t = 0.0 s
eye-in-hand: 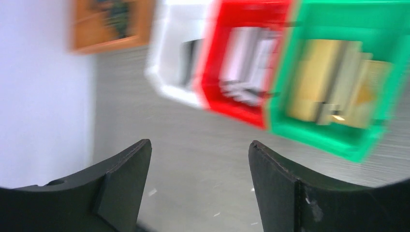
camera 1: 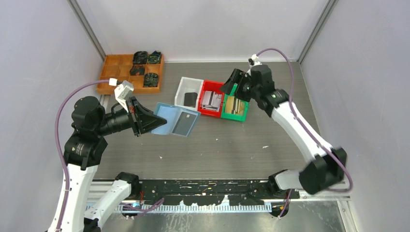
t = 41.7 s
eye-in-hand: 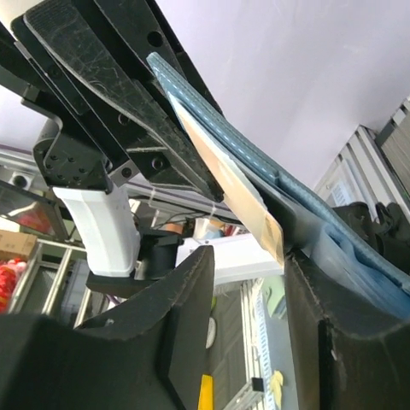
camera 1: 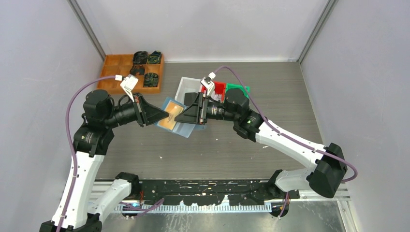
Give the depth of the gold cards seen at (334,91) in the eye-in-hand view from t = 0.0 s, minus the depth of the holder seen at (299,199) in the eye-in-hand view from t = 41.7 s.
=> 16.1 cm.
